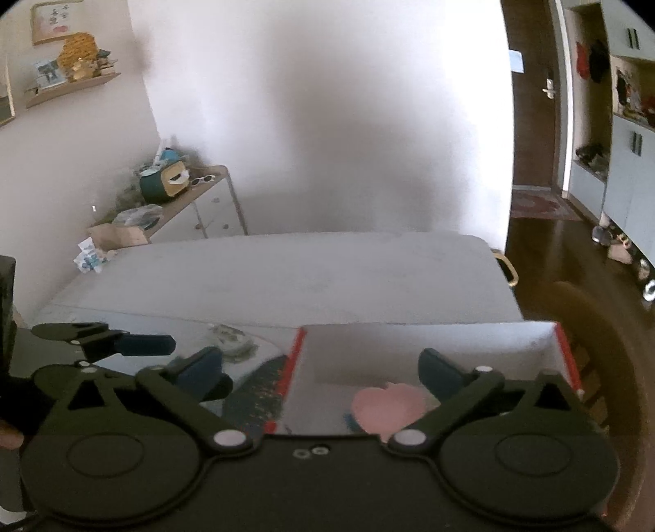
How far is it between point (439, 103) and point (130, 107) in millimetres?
1185

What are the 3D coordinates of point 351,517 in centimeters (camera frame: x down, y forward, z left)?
(3.6, 4.0, -0.4)

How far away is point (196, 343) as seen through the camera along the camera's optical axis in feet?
1.433

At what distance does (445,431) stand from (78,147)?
120.6cm

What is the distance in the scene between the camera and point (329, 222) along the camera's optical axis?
1256mm

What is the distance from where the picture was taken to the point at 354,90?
0.902 meters

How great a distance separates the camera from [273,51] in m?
0.839

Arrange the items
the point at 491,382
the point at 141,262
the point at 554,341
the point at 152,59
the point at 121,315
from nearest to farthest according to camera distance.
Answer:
1. the point at 491,382
2. the point at 554,341
3. the point at 121,315
4. the point at 141,262
5. the point at 152,59

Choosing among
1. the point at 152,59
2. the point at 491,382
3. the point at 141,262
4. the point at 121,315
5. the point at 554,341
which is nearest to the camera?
the point at 491,382

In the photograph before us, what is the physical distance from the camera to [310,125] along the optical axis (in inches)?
39.91

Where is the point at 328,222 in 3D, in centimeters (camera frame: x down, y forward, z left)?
(-28.1, 126.0, -1.6)

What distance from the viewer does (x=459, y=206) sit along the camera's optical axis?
3.619 feet

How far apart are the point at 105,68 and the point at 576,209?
312.6 centimetres

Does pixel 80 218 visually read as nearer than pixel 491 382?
No

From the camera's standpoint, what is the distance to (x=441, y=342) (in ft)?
0.879

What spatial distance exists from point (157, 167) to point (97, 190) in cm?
25.0

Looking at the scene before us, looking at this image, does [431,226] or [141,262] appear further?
[431,226]

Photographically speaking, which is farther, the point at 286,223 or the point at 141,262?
the point at 286,223

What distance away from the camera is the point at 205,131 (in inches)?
42.50

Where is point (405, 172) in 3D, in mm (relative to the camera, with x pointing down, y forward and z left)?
(-439, 1068, -299)

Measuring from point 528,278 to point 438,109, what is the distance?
3.431 ft

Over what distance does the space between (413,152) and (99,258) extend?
110.1 centimetres

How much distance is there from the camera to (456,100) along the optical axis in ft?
2.767
